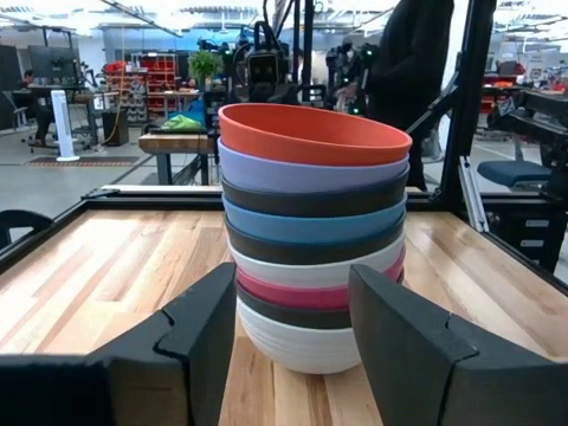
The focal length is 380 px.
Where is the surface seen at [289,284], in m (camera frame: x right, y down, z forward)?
(0.003, 0.051, 0.272)

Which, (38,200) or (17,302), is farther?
(38,200)

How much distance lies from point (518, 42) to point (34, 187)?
5.661 metres

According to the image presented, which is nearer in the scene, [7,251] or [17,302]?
[17,302]

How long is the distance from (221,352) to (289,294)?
0.645 ft

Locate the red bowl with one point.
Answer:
(315, 134)

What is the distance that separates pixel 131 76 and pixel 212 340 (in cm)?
577.3

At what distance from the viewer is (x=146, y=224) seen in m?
0.683

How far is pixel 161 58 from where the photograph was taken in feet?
16.381

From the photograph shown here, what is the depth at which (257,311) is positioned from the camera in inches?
11.54

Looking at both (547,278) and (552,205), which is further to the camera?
(552,205)

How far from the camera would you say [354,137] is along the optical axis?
0.358 m

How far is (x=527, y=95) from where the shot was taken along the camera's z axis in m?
0.850

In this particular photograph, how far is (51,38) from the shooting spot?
5081 millimetres

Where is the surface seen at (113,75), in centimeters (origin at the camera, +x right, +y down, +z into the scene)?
(-234.1, -188.6, 512.1)

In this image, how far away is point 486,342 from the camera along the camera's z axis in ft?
0.216

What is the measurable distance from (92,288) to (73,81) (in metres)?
5.699

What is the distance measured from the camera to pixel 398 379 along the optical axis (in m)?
0.078
